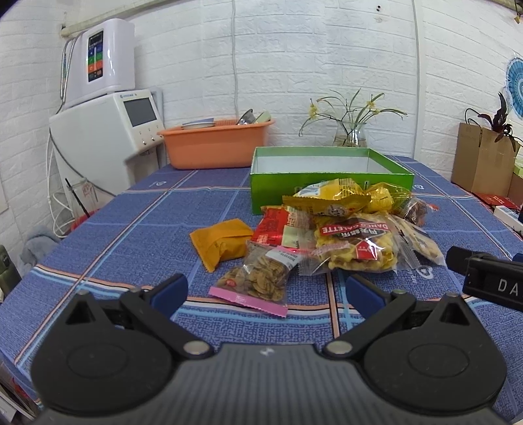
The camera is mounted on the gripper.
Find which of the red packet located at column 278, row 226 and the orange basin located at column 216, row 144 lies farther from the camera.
That's the orange basin.
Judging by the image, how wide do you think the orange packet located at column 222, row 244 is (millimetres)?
Roughly 52 millimetres.
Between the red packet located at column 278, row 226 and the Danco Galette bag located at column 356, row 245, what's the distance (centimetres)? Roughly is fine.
My estimate is 11 centimetres.
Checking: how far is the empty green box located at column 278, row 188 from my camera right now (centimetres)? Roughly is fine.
Roughly 37 centimetres from the viewpoint.
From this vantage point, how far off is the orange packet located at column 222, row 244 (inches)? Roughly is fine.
Roughly 11 inches from the viewpoint.
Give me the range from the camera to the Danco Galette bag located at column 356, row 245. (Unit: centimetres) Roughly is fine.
Its depth is about 22 centimetres.
